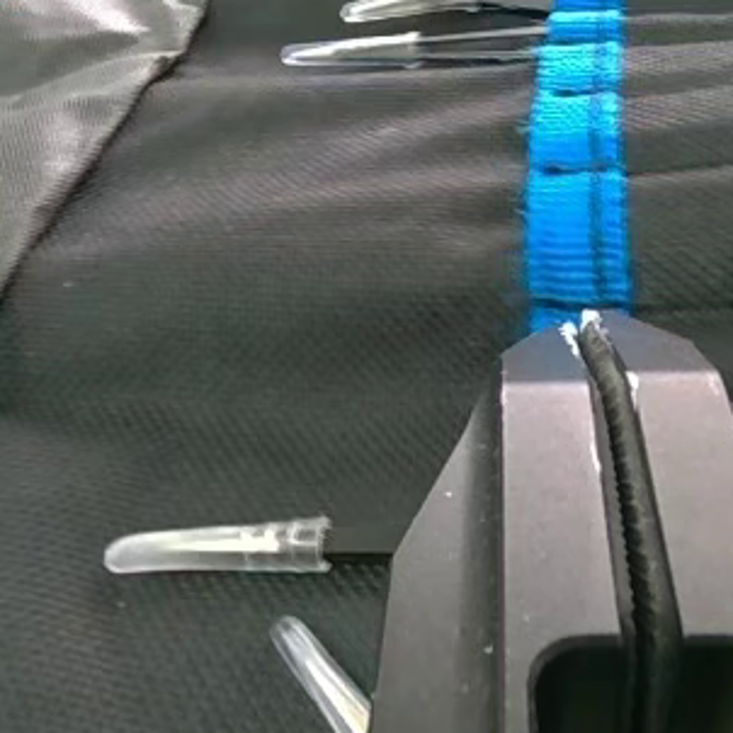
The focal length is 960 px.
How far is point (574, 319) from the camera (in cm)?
12.0
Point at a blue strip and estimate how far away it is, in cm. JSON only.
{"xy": [578, 246], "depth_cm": 12.4}
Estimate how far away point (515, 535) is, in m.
0.064
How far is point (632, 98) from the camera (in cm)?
14.6
